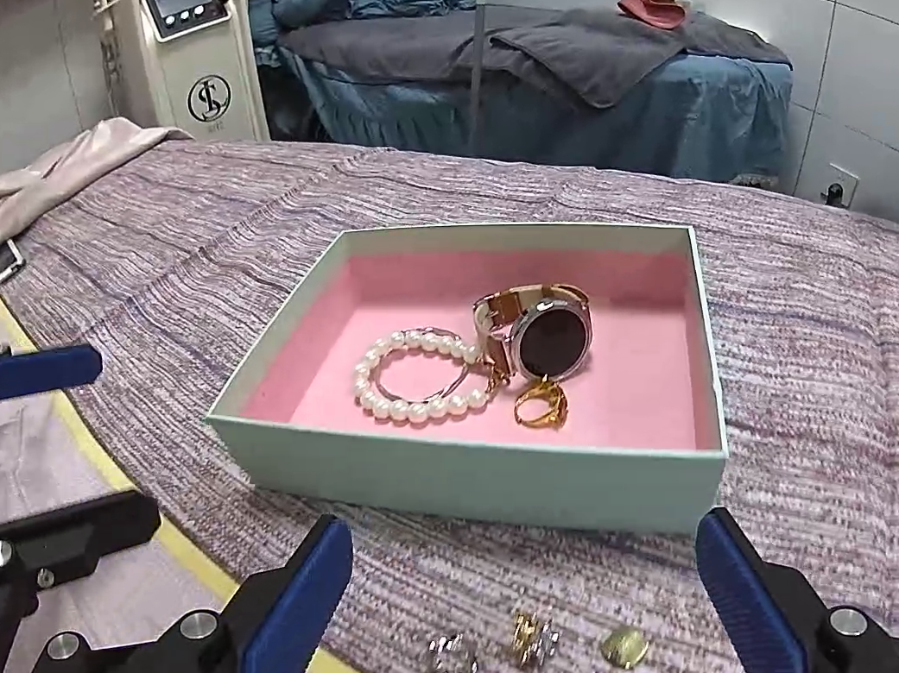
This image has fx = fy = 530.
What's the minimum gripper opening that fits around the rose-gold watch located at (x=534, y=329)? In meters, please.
0.053 meters.
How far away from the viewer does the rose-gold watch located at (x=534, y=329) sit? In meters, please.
0.237 meters.
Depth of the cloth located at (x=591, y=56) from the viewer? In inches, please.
28.7 inches.
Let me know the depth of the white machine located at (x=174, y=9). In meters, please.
0.916 meters.
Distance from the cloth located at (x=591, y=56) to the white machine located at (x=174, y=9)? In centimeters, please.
115.5 centimeters.
